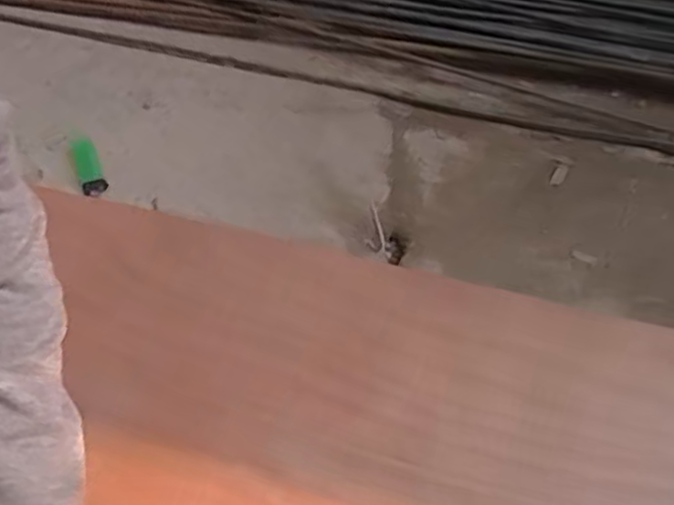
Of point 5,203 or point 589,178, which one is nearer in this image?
point 5,203

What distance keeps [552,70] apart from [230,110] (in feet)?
1.30

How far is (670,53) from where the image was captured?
33.65 inches

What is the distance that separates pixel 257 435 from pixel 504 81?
0.54 metres

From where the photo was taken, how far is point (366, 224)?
0.71 m

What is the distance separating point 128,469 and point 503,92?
1.956ft

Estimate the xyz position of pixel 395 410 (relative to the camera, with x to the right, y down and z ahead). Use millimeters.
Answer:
(46, 123, 555)

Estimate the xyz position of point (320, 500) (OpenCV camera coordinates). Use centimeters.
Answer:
(-1.2, 17.2, 49.5)

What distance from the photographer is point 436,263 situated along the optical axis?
0.69 m

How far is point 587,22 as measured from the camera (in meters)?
0.90

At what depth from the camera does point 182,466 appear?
507mm

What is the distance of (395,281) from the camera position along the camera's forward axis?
648 mm

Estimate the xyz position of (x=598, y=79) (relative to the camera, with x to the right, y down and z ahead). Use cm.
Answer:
(32.4, -21.3, 85.6)

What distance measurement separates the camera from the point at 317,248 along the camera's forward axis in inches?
26.47

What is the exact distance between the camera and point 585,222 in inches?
28.89

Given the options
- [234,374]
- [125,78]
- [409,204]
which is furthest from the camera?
[125,78]

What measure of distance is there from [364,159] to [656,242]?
316mm

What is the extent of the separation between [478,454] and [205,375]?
220 mm

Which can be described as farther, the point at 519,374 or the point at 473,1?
the point at 473,1

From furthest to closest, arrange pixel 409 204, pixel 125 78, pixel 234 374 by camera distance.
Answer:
pixel 125 78
pixel 409 204
pixel 234 374

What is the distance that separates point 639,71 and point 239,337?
0.60 m

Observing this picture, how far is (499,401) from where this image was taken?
0.57 m

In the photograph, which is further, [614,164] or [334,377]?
[614,164]
